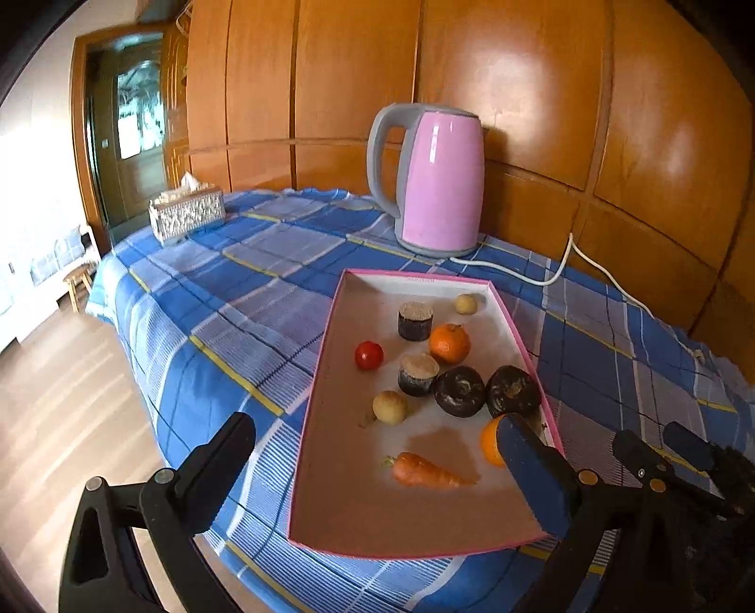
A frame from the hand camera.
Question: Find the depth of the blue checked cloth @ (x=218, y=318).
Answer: I'd say 30.5 cm.

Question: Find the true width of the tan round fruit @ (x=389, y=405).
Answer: The tan round fruit @ (x=389, y=405): about 2.6 cm.

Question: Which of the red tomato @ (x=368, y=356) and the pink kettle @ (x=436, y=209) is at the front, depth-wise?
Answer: Pretty sure it's the red tomato.

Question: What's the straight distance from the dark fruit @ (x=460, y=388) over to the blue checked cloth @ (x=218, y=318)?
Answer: Around 27.1 cm, point to point.

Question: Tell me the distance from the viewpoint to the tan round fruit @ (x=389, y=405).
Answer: It's roughly 20.6 cm from the lens.

